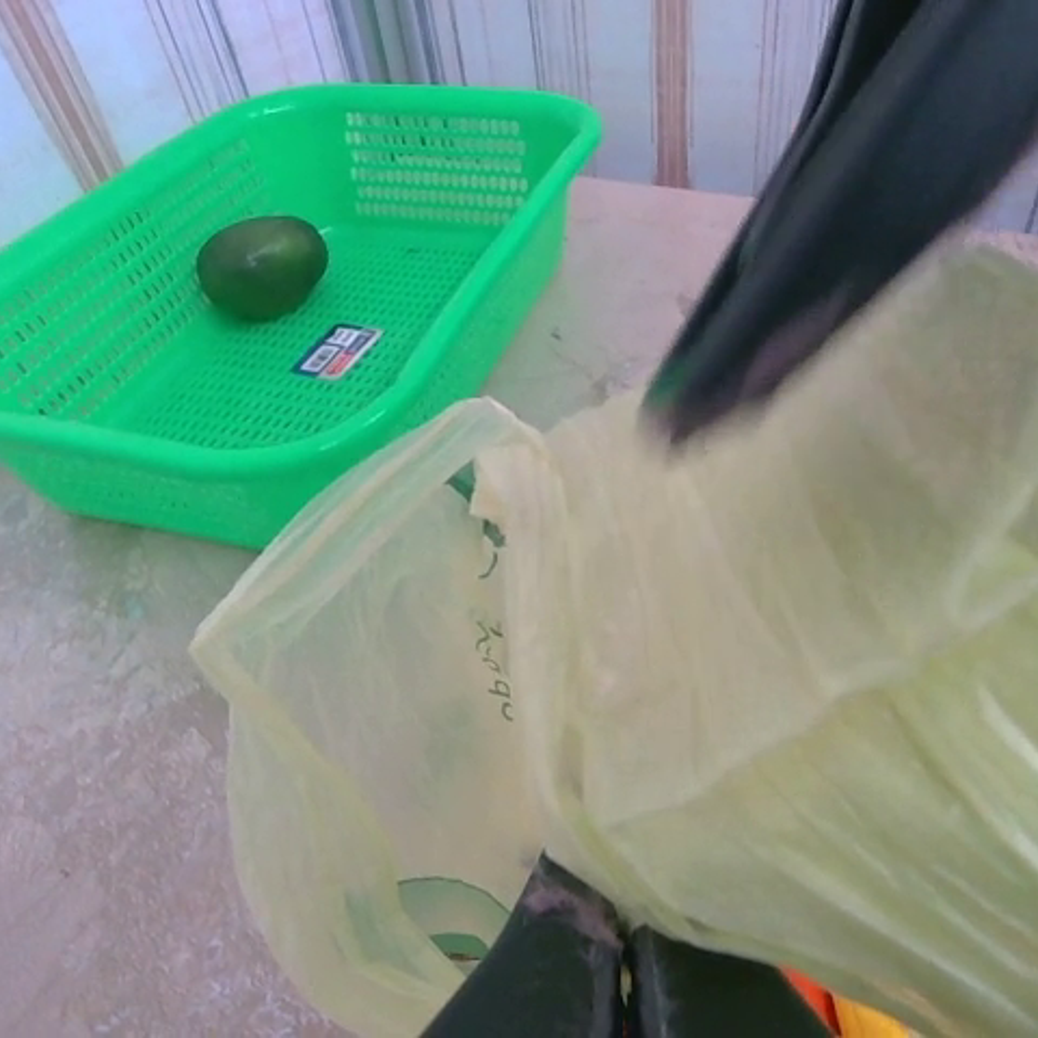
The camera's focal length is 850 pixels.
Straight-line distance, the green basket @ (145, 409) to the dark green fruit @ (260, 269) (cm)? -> ~10.8 centimetres.
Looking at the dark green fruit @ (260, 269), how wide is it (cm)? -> ~7.5 centimetres.
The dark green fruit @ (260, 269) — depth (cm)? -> ~51.2 centimetres.
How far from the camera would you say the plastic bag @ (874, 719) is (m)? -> ~0.072 metres.
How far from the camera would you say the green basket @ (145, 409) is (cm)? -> ~48.8 centimetres.
